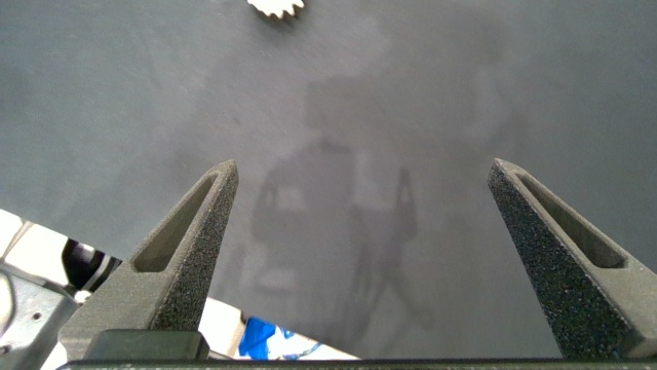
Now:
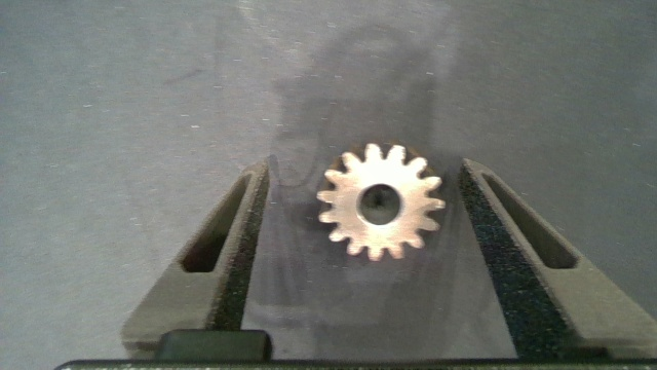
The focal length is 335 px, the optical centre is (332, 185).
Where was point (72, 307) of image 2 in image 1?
[88, 114]
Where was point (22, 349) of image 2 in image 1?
[50, 155]
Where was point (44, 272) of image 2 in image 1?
[69, 89]
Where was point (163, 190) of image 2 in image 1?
[151, 18]
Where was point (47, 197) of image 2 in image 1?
[74, 32]
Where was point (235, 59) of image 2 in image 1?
out of view
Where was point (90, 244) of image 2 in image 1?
[103, 62]
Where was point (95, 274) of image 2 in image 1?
[106, 85]
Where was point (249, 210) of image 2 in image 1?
on the gripper
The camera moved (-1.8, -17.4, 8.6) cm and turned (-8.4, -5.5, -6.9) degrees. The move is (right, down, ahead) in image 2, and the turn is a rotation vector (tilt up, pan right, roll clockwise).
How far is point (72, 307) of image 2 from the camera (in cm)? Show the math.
Same point in image 1: (88, 114)
Lens distortion: small
With the camera's turn undone = (88, 114) rotated by (8.4, 5.5, 6.9) degrees = (137, 40)
Disparity in y = 40 - 307 = -267 px
Pixels from centre = 40 - 185 = -145 px
Depth = (focal length * move down - pixels from centre * move ahead) / disparity = (335 * (-17.4) - (-145) * 8.6) / (-267) = (-5829 - (-1247)) / (-267) = -4582 / (-267) = 17.2 cm
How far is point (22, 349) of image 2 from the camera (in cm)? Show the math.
Same point in image 1: (50, 155)
Lens distortion: small
With the camera's turn undone = (50, 155) rotated by (8.4, 5.5, 6.9) degrees = (102, 78)
Disparity in y = 78 - 349 = -271 px
Pixels from centre = 78 - 185 = -107 px
Depth = (focal length * move down - pixels from centre * move ahead) / disparity = (335 * (-17.4) - (-107) * 8.6) / (-271) = (-5829 - (-920.2)) / (-271) = -4908.8 / (-271) = 18.1 cm
